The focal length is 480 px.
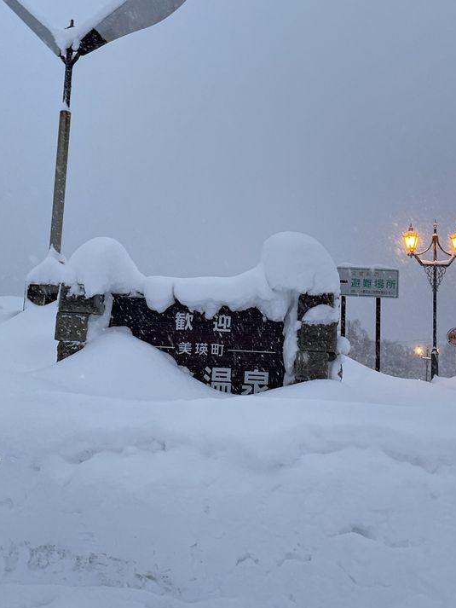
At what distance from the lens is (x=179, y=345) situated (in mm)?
6807

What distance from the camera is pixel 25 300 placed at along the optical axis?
11746 mm

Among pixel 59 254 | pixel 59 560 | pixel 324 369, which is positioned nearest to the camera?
pixel 59 560

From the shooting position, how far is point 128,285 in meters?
6.89

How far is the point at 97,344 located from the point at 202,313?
1.50 m

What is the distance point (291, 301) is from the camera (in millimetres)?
6630

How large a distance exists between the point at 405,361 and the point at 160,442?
76.8 metres

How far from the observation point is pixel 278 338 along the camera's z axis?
21.9ft

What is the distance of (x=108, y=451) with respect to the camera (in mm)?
3315

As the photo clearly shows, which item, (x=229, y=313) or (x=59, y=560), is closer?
(x=59, y=560)

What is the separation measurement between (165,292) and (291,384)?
2.17 meters

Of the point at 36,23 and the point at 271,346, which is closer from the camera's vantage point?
the point at 271,346

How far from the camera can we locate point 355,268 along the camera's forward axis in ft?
38.5

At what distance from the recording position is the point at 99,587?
8.47ft

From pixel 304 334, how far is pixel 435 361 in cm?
1016

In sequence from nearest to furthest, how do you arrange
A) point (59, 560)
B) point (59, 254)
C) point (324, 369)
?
point (59, 560) < point (324, 369) < point (59, 254)

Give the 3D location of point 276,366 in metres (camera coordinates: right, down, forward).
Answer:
(0.68, 0.87, 6.67)

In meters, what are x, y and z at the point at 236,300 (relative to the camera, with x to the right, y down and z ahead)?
(0.12, -0.05, 6.68)

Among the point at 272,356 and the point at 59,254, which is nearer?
the point at 272,356

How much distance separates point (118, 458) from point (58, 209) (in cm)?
1065

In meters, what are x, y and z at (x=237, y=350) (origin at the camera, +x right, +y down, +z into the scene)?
(0.13, 0.66, 6.72)

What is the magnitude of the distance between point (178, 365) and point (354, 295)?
6131mm

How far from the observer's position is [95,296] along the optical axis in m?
6.75
